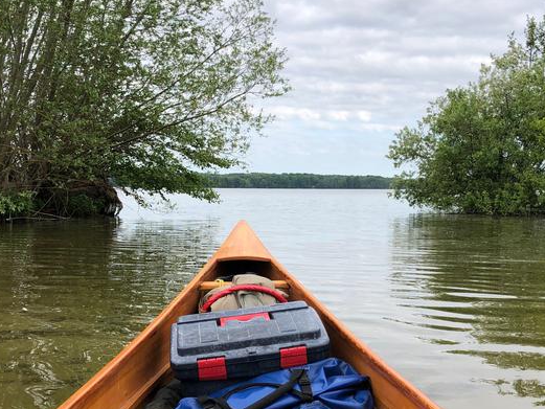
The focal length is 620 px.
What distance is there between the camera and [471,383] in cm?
401

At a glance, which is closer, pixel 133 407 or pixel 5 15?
pixel 133 407

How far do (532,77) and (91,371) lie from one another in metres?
26.8

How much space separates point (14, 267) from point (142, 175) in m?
9.45

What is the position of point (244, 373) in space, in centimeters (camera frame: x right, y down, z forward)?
(-14, 84, 302)

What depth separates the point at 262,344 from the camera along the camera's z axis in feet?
10.0

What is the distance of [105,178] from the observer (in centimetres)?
2016

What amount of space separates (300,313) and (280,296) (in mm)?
1033

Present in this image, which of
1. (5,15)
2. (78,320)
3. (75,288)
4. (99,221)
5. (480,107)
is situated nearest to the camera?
(78,320)

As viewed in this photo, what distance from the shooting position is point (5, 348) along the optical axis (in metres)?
4.87

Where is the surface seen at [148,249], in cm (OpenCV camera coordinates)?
(-244, 90, 1228)

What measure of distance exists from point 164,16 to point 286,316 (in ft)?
45.0

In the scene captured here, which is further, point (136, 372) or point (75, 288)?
point (75, 288)

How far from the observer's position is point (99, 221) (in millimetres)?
19914

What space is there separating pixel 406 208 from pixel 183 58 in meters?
24.2

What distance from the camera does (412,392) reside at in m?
2.48

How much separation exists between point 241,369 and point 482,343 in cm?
278

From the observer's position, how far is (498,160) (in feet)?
88.4

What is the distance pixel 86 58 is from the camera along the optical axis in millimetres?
15366

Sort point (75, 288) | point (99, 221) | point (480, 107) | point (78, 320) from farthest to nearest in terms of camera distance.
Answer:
1. point (480, 107)
2. point (99, 221)
3. point (75, 288)
4. point (78, 320)

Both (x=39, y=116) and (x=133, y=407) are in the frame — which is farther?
(x=39, y=116)

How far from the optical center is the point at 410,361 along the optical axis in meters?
4.53

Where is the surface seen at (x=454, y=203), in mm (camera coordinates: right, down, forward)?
(8477, -37, 28509)
